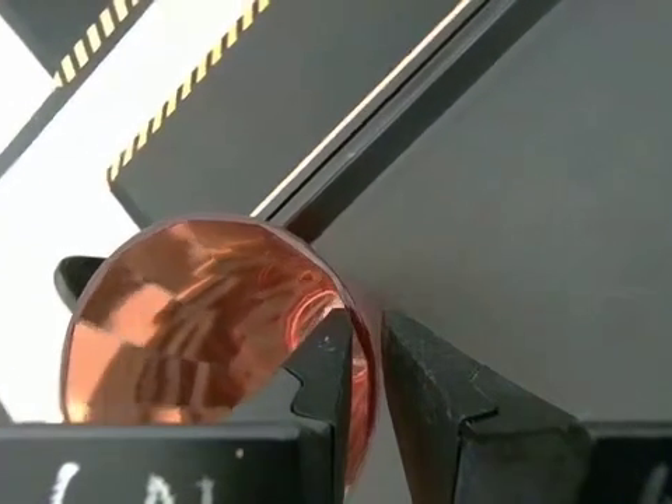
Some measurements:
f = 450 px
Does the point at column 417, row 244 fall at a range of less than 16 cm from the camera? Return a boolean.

false

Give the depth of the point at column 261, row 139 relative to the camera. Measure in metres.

Looks like 0.312 m.

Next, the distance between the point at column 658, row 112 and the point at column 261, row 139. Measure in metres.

It's about 0.234 m.

